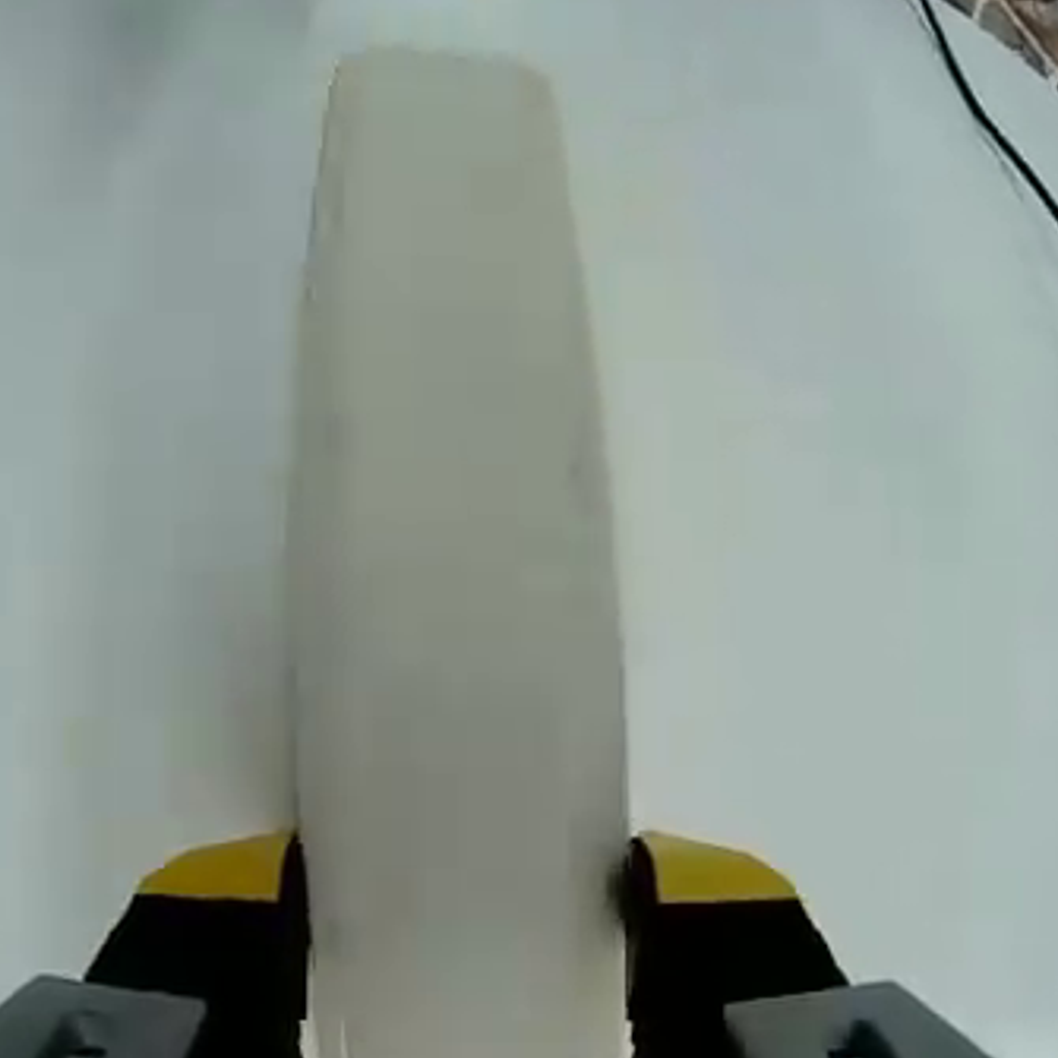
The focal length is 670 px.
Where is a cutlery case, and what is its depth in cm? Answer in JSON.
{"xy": [459, 535], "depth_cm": 11.3}
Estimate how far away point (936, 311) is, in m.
0.19
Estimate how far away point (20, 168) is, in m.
0.14
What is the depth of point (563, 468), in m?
0.12
